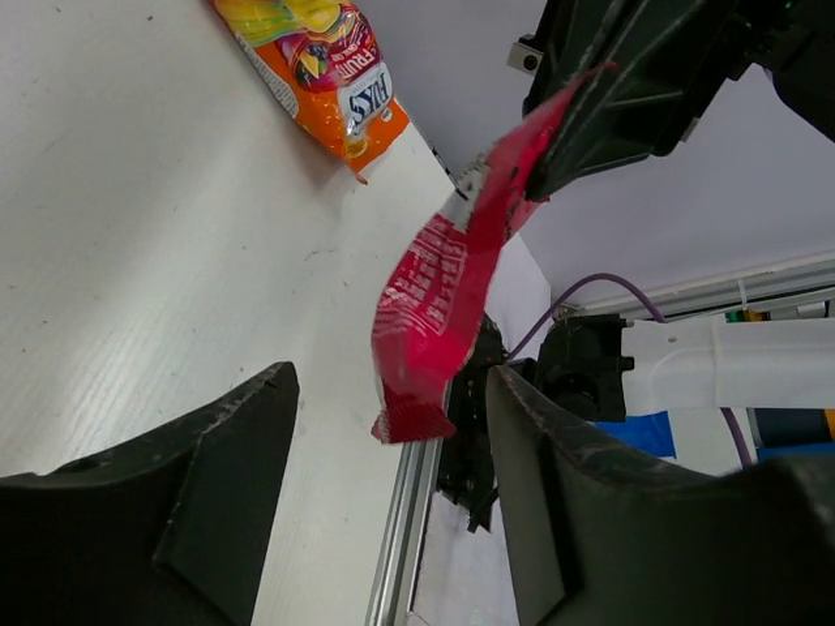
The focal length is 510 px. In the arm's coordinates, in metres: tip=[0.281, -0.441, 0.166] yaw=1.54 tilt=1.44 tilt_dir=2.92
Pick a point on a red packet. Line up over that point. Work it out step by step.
Red packet: at (431, 307)
Where the gripper would land: (123, 437)
Offset right in the picture: about -0.024 m (measured in the arm's xy plane; from this camera angle, the point appears right of the landing spot)
Offset up in the picture: about 0.003 m
Picture right, in the arm's axes = (cos(yaw), sin(yaw)) = (cos(1.54), sin(1.54)) = (0.031, 1.000)
Picture up, in the arm's axes = (-sin(yaw), cos(yaw)) = (-1.000, 0.031)
Move = offset right * picture right + offset up * picture up = -0.024 * (0.031, 1.000) + 0.003 * (-1.000, 0.031) = (-0.004, -0.024) m
Goal = tip + move = (0.281, -0.441) + (-0.004, -0.024) = (0.277, -0.465) m
Length of the move = sqrt((-0.004)^2 + (-0.024)^2) = 0.024 m
Lined up before moving (within 0.02 m)? 0.024 >= 0.02, so no
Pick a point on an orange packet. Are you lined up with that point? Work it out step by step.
Orange packet: at (315, 51)
Where the gripper would land: (123, 437)
Offset right in the picture: about 0.034 m
Offset up in the picture: about 0.250 m
Picture right, in the arm's axes = (cos(yaw), sin(yaw)) = (cos(1.54), sin(1.54)) = (0.031, 1.000)
Picture up, in the arm's axes = (-sin(yaw), cos(yaw)) = (-1.000, 0.031)
Move = offset right * picture right + offset up * picture up = 0.034 * (0.031, 1.000) + 0.250 * (-1.000, 0.031) = (-0.249, 0.042) m
Goal = tip + move = (0.281, -0.441) + (-0.249, 0.042) = (0.032, -0.399) m
Length of the move = sqrt((-0.249)^2 + 0.042^2) = 0.253 m
Lined up (within 0.02 m)? 0.253 >= 0.02, so no
